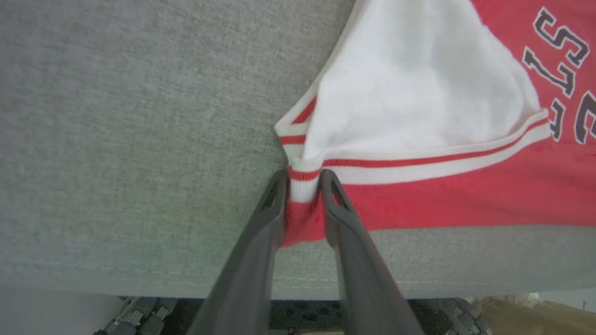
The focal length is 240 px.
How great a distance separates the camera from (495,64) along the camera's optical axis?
0.12m

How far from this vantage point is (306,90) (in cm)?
10.3

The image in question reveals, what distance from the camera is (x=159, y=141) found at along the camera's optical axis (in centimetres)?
8.8

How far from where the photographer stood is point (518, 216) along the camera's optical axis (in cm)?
16.4

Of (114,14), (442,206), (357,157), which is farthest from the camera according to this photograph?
(442,206)

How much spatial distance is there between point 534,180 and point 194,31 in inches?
9.10

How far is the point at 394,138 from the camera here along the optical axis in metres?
0.12

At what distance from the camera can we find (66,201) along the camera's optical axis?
0.268ft

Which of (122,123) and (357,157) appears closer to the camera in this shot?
(122,123)

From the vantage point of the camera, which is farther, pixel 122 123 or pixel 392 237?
pixel 392 237

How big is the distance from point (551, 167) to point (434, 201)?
0.10 meters

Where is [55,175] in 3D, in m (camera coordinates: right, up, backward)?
(-0.087, -0.003, -0.080)

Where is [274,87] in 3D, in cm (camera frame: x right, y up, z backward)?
(-1.0, 3.4, -9.9)

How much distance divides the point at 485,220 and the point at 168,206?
7.49 inches

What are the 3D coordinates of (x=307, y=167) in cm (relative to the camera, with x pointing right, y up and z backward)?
(0.4, 0.0, -9.7)

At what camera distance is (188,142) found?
0.09m

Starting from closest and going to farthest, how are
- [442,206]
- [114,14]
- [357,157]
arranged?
1. [114,14]
2. [357,157]
3. [442,206]

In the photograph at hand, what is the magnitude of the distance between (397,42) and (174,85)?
0.343ft

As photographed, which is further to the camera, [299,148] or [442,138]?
[442,138]

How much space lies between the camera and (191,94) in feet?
0.29

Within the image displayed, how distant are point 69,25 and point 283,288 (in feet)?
0.46

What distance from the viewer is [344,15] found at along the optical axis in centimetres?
10.5
